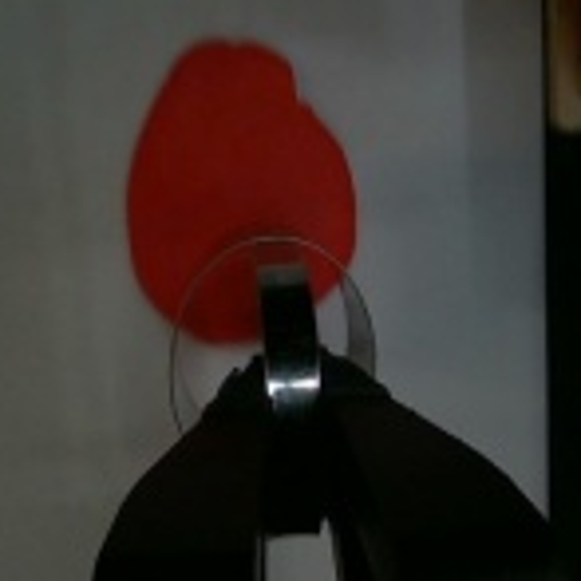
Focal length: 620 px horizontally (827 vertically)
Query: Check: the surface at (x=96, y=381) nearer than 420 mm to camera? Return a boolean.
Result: true
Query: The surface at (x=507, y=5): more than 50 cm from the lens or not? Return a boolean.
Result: false
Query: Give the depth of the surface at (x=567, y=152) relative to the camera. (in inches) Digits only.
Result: 9.7
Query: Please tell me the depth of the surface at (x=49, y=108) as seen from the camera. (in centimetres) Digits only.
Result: 21.9
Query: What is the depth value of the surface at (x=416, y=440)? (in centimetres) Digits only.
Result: 9.7
